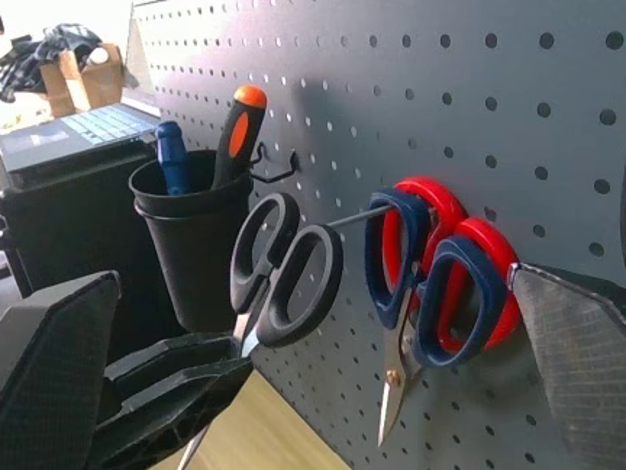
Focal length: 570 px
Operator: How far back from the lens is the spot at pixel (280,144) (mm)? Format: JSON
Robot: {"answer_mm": 412}
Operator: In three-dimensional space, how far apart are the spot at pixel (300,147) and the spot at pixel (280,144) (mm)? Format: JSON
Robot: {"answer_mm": 29}
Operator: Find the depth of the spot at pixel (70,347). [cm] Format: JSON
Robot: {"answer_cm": 8.1}
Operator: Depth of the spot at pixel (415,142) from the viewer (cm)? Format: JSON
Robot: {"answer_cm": 28.6}
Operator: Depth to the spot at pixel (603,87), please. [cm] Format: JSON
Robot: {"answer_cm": 19.8}
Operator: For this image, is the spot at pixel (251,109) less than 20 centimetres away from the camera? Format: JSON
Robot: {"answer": false}
